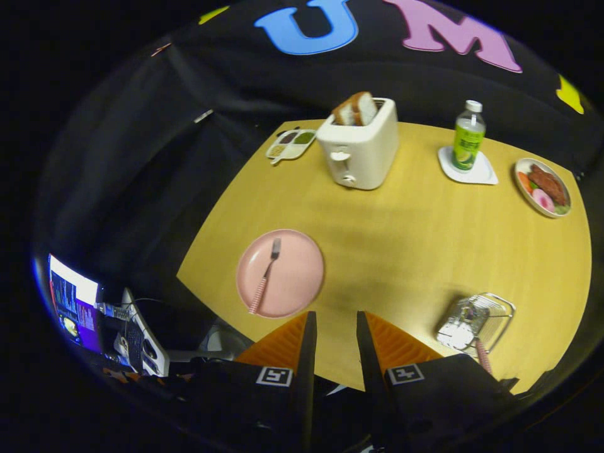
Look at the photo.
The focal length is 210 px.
The distance from the camera to the point at (369,373) is 2.6 inches.
Looking through the camera, the point at (492,279) is about 9.5 inches away.
The Euclidean distance from the point at (380,358) to the point at (405,316) measures 10.9 inches.
Of the point at (172,203) and the point at (380,358), the shallower in depth is the point at (380,358).
